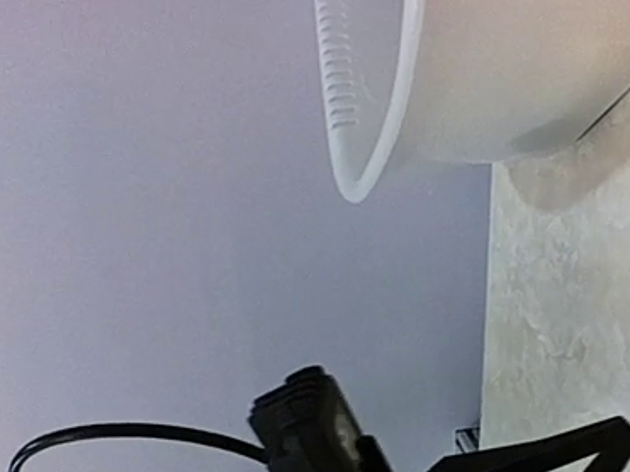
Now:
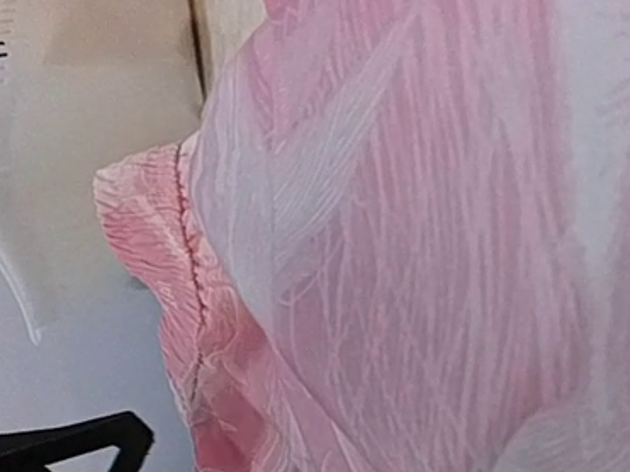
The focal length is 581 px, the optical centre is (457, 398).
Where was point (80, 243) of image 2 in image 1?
[520, 64]
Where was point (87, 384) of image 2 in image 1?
[349, 254]
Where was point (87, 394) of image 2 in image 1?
[347, 266]
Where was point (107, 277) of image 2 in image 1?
[511, 122]
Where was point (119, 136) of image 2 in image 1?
out of view
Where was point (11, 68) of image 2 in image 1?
out of view
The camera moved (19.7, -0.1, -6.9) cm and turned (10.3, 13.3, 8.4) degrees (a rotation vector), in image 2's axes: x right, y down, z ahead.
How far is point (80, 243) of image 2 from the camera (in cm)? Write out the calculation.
In image 1: (520, 64)
Lens distortion: too large to triangulate
Depth ≈ 30.8 cm
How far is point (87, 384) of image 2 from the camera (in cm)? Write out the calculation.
In image 1: (349, 254)
Lens distortion: too large to triangulate
Depth ≈ 59.4 cm
